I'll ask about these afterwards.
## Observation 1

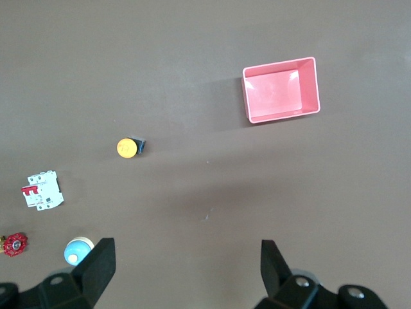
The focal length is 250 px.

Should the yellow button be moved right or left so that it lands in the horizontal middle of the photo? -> Right
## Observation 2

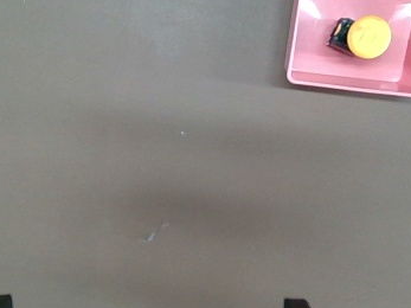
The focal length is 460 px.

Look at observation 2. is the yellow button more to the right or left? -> Right
